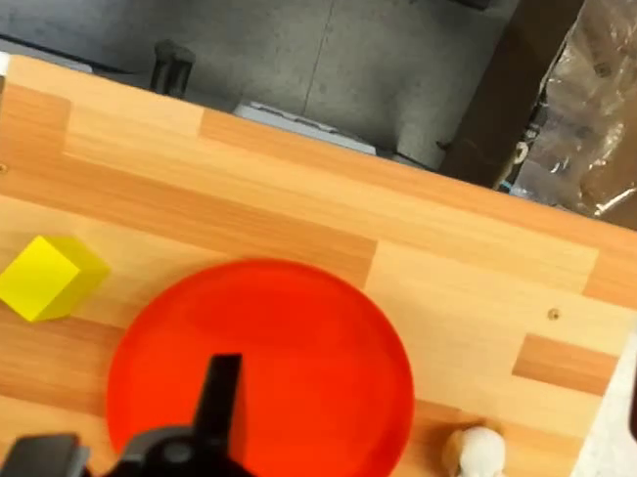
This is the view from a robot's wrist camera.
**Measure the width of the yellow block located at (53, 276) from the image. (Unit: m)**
About 0.051 m.

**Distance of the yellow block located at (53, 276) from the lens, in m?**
About 0.377 m.

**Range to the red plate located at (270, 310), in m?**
About 0.434 m.

